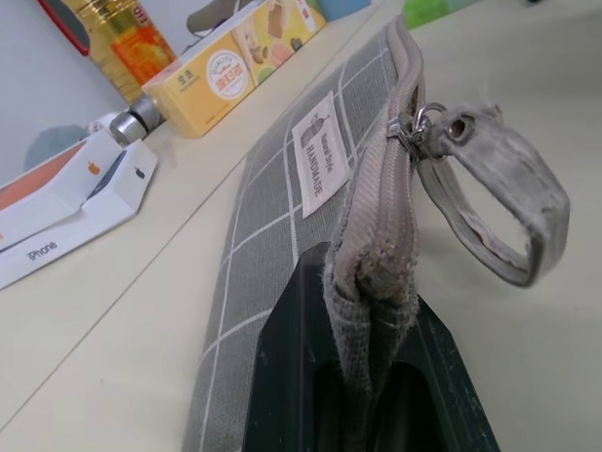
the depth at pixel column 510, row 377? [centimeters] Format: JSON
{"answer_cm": 9.5}

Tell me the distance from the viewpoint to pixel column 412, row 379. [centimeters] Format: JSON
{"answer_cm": 5.9}

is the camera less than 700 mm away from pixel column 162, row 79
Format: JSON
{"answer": true}

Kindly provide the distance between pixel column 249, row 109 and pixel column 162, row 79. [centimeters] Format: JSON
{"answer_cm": 8.6}

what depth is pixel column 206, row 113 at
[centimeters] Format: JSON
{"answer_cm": 38.3}

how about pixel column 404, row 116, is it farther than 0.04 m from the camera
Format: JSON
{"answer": true}

